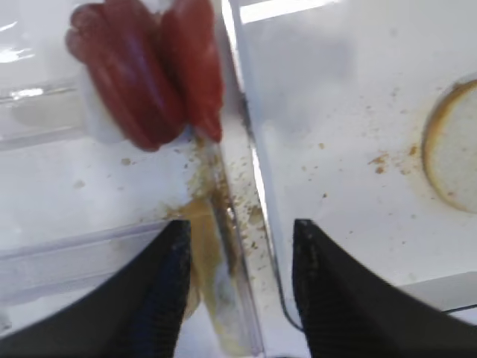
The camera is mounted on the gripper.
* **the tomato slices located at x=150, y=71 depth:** 174 mm
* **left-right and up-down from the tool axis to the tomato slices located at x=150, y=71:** 43 mm left, then 47 mm up
